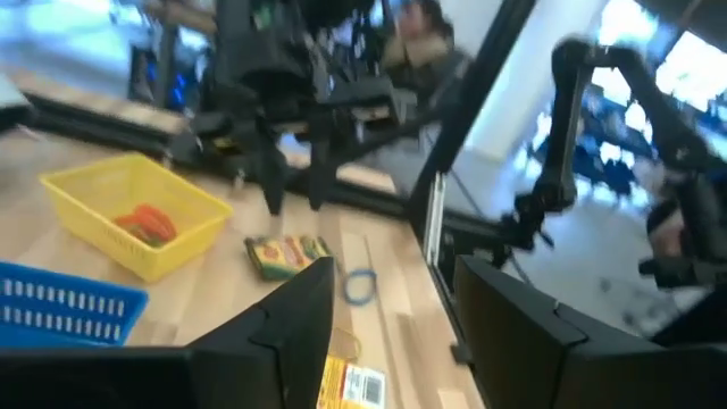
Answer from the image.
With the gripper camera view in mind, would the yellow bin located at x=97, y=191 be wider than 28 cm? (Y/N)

N.

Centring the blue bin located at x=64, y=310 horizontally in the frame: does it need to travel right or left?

right

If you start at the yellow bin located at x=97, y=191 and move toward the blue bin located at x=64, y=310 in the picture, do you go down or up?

down

